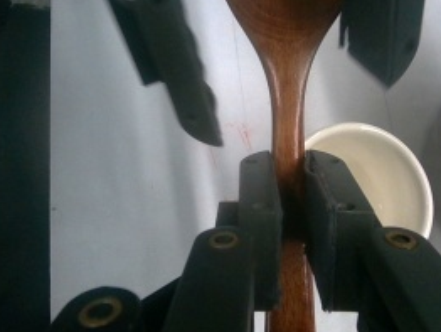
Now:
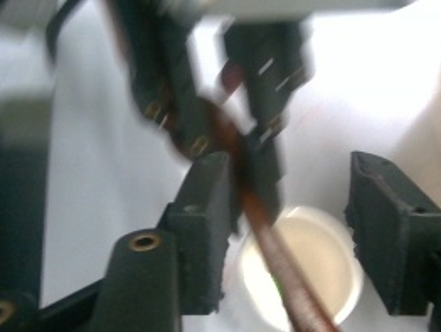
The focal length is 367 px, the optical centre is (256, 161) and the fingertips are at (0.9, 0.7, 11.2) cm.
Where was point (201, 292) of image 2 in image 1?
[267, 289]
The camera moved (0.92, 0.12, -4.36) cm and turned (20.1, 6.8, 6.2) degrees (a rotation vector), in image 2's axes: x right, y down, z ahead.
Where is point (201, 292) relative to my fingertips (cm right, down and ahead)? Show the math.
Same point in image 1: (267, 289)
Lens distortion: small
Corrected for the turn = (267, 289) rotated by (-20.1, -6.8, -6.2) degrees = (245, 462)
Disparity in y = 462 - 292 = 170 px
Pixels from centre = 462 - 161 = 301 px
Depth = (focal length * move down - pixels from centre * move ahead) / disparity = (367 * 0.12 - 301 * (-4.36)) / 170 = (44.04 - (-1312.36)) / 170 = 1356.4 / 170 = 8.0 cm
Right of the camera = (x - centre x) * depth / focal length = (201 - 256) * 8.0 / 367 = -1.2 cm
Down from the camera = (y - centre y) * depth / focal length = (292 - 161) * 8.0 / 367 = 2.9 cm
Offset = (right, down, depth) - fingertips = (-1.2, 2.9, 8.0) - (0.9, 0.7, 11.2) = (-2.1, 2.2, -3.2) cm
Would the fingertips close on that exact spot? maybe
